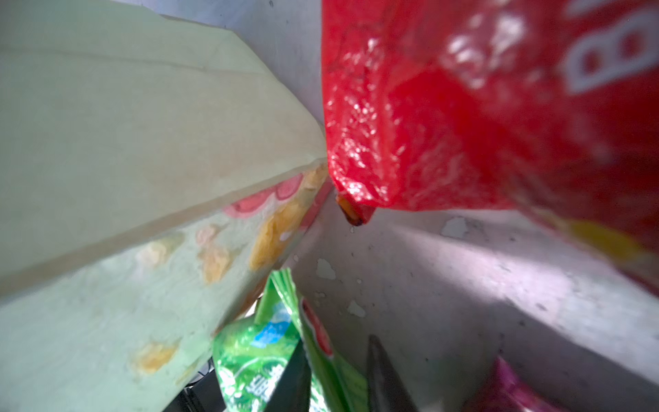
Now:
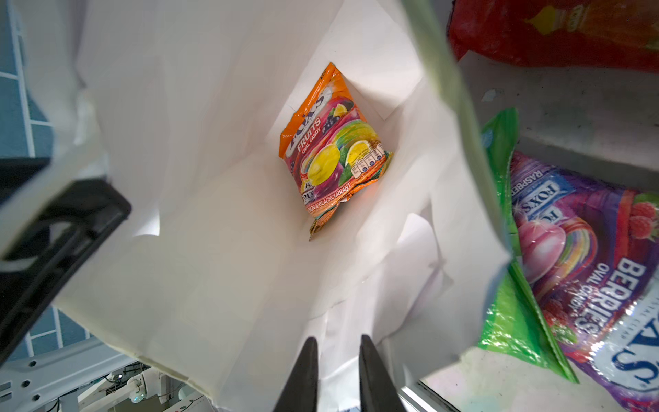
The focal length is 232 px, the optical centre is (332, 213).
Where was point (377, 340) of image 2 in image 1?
moved
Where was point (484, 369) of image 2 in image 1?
out of view
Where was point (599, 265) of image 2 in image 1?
out of view
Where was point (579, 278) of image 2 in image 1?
out of view
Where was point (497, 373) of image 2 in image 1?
out of view
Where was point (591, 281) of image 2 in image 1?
out of view
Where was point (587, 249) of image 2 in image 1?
out of view
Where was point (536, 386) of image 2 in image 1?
out of view
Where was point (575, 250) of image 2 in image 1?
out of view
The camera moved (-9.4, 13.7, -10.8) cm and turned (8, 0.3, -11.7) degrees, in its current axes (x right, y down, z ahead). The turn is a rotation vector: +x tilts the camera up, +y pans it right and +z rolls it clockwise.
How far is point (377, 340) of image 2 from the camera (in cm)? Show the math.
Match in image 1: it moved, so can't triangulate
Depth ≈ 8.5 cm
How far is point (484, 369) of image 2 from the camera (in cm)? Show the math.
Match in image 1: out of view, so can't triangulate
Depth ≈ 23.3 cm
